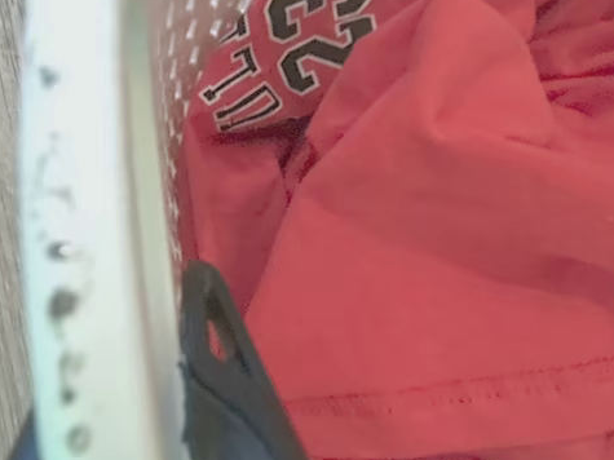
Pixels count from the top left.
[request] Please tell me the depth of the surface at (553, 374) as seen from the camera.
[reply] 6.8 inches.
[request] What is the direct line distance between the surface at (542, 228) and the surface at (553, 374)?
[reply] 1.5 inches.
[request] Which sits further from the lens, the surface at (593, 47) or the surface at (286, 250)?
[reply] The surface at (593, 47).
